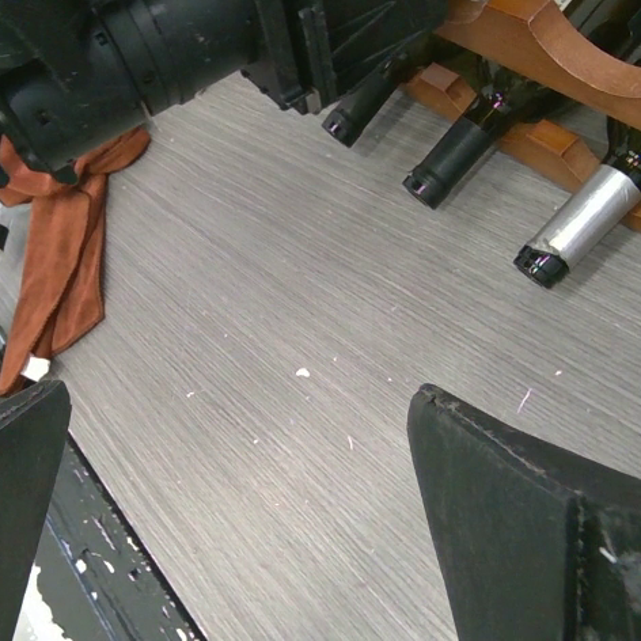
**Compute the lateral displacement of the labelled bottle at (614, 29) from the center of the fingertips. [centimetres]**
right: 20.5 centimeters

**Along the line the hand is pointing, how far ahead of the fingertips does the labelled bottle at (614, 29) lie (centimetres)?**
24.4 centimeters

